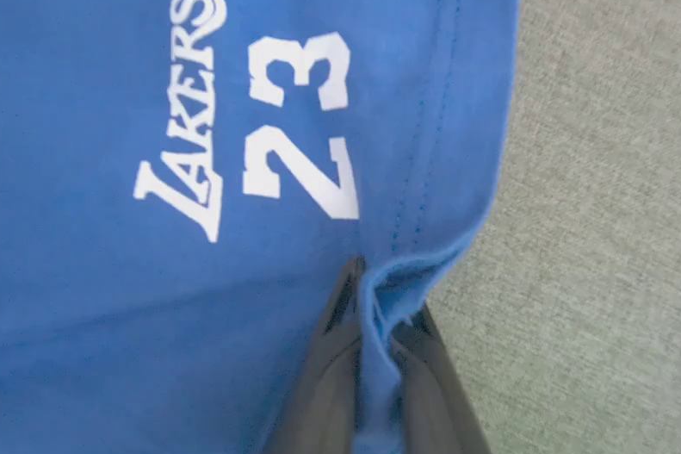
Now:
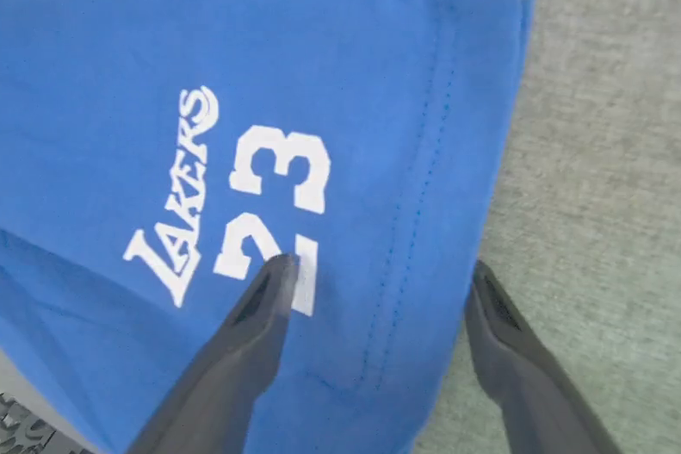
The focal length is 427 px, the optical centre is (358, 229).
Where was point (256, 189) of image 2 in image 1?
moved
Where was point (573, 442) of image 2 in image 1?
on the gripper
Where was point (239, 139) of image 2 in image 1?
moved
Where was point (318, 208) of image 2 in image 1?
moved
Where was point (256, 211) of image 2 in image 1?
moved
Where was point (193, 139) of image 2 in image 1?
moved
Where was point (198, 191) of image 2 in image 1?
moved
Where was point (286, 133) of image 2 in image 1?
moved
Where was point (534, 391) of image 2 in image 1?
on the gripper
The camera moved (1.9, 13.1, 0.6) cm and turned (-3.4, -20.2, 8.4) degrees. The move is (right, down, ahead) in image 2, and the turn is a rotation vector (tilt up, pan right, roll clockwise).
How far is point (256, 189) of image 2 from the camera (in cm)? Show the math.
Match in image 1: it moved, so can't triangulate
Estimated depth ~ 11.1 cm
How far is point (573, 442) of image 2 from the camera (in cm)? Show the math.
Match in image 1: it moves with the camera, so can't triangulate
Estimated depth ~ 6.2 cm
